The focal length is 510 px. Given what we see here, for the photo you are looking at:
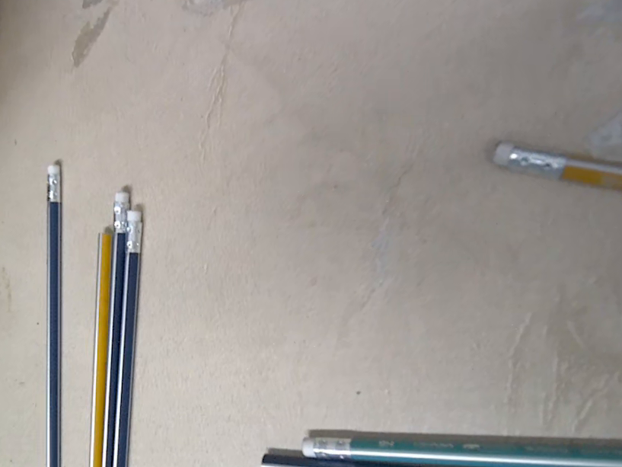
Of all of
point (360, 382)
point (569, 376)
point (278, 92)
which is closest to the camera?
point (569, 376)

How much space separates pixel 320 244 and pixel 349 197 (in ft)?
0.065

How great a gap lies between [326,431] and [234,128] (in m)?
0.127

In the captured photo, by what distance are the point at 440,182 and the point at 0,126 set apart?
0.842 ft

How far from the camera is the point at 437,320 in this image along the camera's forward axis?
7.82 inches

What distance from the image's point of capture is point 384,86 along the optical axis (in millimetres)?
213

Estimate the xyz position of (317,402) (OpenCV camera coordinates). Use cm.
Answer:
(0.1, 6.4, 21.0)

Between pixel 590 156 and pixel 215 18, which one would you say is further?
pixel 215 18

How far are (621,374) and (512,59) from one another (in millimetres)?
98

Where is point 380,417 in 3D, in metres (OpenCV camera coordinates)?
(0.024, 0.065, 0.202)

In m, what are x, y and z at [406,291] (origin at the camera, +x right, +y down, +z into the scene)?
(0.032, 0.021, 0.203)

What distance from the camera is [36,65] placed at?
28.4cm

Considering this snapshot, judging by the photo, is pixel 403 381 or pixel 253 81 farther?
pixel 253 81

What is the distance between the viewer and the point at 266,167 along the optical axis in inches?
8.93

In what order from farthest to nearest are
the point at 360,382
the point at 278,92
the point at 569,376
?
the point at 278,92 → the point at 360,382 → the point at 569,376

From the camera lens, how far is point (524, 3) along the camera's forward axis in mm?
200

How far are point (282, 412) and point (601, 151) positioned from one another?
0.443 feet

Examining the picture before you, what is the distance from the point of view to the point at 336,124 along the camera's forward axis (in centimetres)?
21.8

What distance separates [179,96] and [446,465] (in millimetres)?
183

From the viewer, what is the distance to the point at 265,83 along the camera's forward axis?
0.756 ft

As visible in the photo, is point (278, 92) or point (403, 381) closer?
point (403, 381)

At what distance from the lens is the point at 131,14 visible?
10.25 inches

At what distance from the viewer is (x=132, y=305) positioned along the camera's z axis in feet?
0.800
